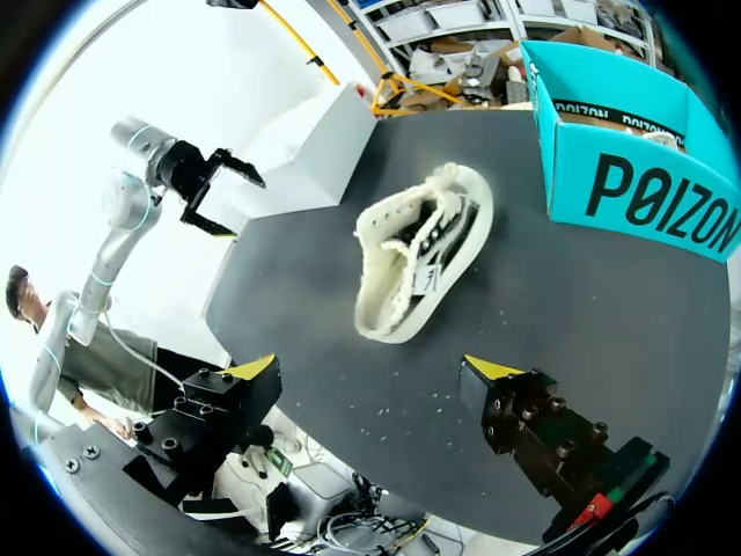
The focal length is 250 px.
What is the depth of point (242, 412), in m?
0.068
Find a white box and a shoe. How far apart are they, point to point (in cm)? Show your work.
White box: pixel (324, 146), depth: about 42.4 cm
Shoe: pixel (422, 261), depth: about 24.8 cm
Offset across the image: about 27.6 cm
Depth offset = 42.4 - 24.8 = 17.6 cm
Distance = sqrt(offset across the image^2 + depth offset^2) = sqrt(27.6^2 + 17.6^2) = 32.7 cm
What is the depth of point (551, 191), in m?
0.214
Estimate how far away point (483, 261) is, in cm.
28.7
